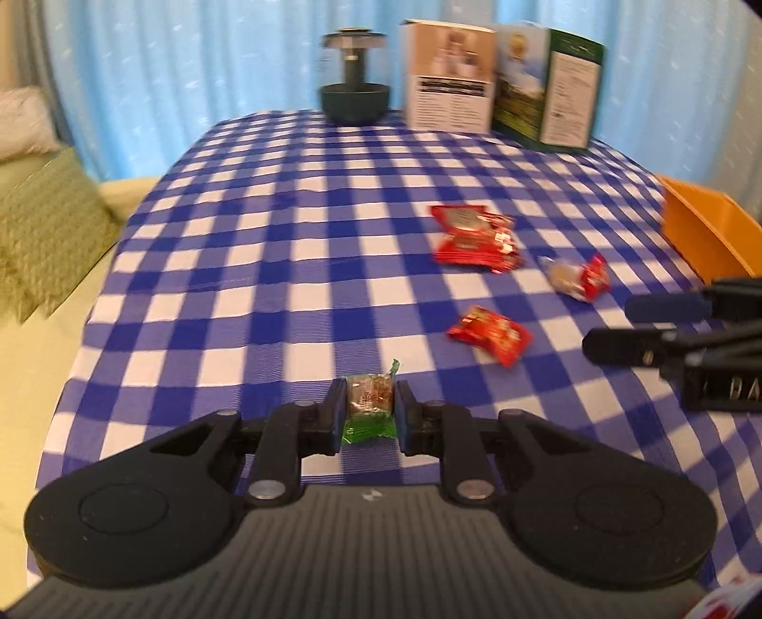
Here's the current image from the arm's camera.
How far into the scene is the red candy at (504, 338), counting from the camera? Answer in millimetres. 193 mm
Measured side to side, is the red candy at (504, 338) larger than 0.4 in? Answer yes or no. yes
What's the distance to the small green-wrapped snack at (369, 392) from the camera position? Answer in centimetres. 14.0 cm
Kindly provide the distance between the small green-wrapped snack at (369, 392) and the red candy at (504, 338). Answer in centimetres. 9.4 cm
